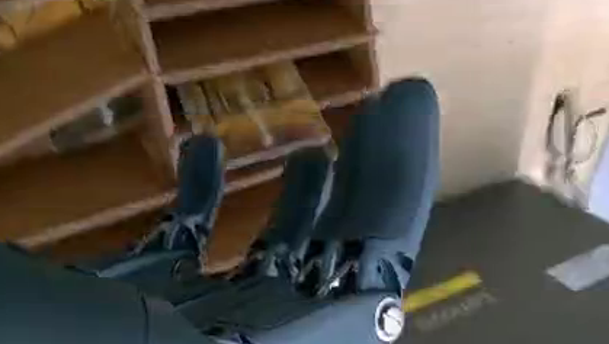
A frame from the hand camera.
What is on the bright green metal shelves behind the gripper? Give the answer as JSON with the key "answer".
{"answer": "The shelves aren't bright green metal; they are brown and look wooden. Some yellowish-brown items are on them."}

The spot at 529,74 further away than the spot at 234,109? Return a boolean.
True

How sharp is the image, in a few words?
Rather blurry, especially the background

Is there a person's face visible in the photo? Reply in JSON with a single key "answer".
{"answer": "no"}

